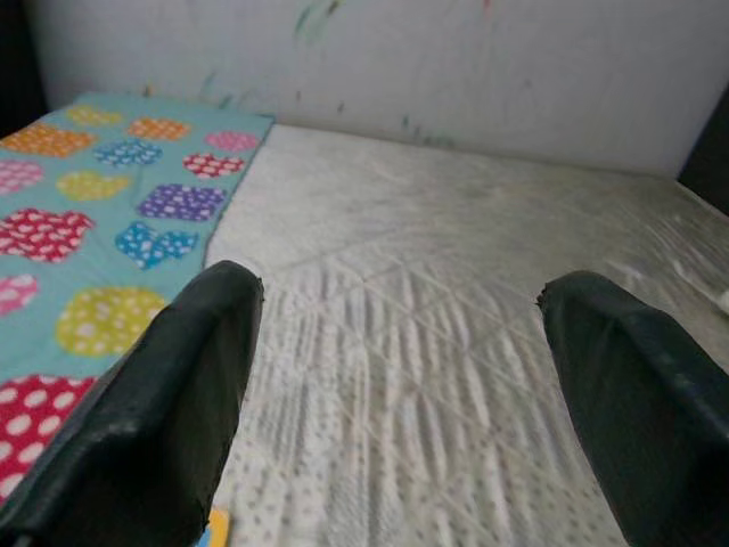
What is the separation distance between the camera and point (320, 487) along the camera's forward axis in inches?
17.50

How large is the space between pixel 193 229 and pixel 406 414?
1.633 feet

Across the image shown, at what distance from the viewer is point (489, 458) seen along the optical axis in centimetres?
50.0

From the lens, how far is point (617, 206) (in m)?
1.210

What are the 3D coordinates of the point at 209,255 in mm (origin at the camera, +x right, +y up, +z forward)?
(-252, 25, 740)

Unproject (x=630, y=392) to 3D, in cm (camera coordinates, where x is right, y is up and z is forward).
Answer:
(4.2, -1.9, 7.1)

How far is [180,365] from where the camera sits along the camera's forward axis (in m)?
0.062

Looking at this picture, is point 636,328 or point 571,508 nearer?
point 636,328

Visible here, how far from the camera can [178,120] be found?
1.193 m

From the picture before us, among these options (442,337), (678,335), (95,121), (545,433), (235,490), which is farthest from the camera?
(95,121)

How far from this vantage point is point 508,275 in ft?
2.723

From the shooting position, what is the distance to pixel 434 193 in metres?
1.089

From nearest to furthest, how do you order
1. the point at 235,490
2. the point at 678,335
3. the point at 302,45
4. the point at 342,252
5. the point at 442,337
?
the point at 678,335 → the point at 235,490 → the point at 442,337 → the point at 342,252 → the point at 302,45

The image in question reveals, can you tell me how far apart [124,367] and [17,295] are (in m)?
0.678

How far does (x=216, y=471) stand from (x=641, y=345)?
73 millimetres

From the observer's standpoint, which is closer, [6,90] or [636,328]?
[636,328]

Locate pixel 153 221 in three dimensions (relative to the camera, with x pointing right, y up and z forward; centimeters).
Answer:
(-36.9, 8.6, 79.2)

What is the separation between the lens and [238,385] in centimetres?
8.7

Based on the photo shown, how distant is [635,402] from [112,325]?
0.626 m

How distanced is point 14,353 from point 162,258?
0.791 ft

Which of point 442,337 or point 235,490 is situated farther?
point 442,337

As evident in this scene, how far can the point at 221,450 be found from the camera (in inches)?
3.15

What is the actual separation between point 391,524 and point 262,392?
0.202 m
